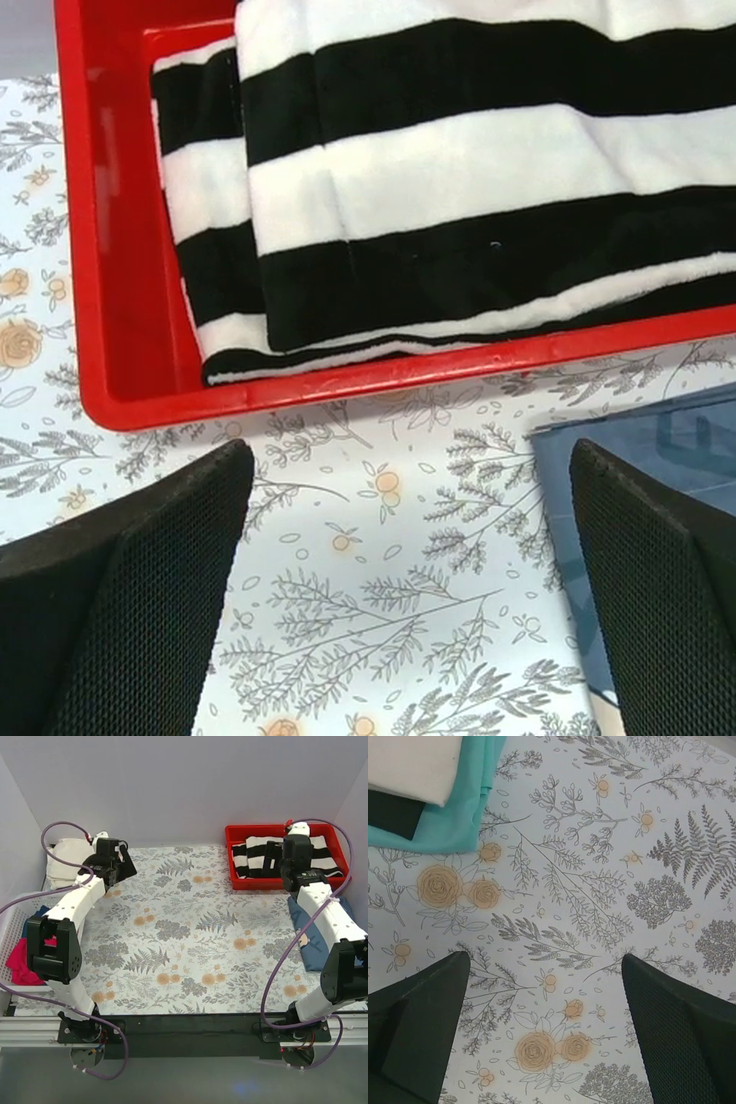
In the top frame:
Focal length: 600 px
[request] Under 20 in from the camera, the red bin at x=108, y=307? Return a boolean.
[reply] true
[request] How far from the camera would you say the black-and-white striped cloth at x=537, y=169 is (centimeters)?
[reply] roughly 32.6 cm
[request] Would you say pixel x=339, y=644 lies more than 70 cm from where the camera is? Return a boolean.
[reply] false
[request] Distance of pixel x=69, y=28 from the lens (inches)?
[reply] roughly 12.7 in
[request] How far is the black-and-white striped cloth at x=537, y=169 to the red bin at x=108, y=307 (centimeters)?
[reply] roughly 23.3 cm
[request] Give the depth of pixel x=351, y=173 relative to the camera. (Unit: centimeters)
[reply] roughly 33.2 cm
